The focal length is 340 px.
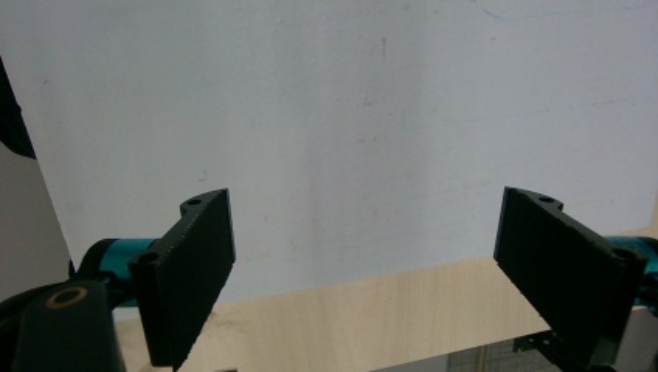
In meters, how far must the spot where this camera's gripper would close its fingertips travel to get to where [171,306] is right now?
0.063

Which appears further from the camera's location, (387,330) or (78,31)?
(387,330)

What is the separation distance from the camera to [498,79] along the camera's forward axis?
0.848 ft

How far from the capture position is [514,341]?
1.186m

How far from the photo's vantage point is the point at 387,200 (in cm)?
26.8

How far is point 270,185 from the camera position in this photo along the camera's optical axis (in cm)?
24.8

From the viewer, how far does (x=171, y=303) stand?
2.65 inches

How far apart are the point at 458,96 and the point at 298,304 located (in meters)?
0.219

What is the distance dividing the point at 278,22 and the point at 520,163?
222 mm

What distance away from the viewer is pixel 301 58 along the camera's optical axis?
0.229 metres

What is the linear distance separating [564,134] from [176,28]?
307 mm

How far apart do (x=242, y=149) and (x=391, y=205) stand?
0.402 feet

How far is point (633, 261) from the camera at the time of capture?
0.062 metres

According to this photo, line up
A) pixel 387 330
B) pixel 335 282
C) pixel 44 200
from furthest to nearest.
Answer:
pixel 44 200 > pixel 387 330 > pixel 335 282

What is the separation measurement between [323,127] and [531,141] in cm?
17.5

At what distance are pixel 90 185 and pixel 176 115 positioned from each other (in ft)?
0.247

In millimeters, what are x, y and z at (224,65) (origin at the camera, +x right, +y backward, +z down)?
(-69, -222, -79)

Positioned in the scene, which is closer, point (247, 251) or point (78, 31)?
point (78, 31)

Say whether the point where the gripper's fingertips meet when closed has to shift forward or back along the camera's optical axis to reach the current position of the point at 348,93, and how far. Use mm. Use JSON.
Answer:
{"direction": "forward", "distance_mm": 129}

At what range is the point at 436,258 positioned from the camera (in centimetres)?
29.1

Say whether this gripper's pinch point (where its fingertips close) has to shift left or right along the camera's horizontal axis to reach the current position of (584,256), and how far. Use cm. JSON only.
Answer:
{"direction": "right", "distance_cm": 4.5}

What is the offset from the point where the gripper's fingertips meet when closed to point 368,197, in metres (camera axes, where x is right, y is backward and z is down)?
(0.023, -0.152, 0.003)

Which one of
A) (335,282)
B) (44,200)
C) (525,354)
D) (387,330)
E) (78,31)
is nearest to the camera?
(78,31)

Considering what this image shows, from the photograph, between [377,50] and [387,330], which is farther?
[387,330]

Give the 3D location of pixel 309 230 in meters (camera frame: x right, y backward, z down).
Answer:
(-0.015, -0.263, 0.035)

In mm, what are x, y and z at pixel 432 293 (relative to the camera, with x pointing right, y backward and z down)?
(100, -323, 104)

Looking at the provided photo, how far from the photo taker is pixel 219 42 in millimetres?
218
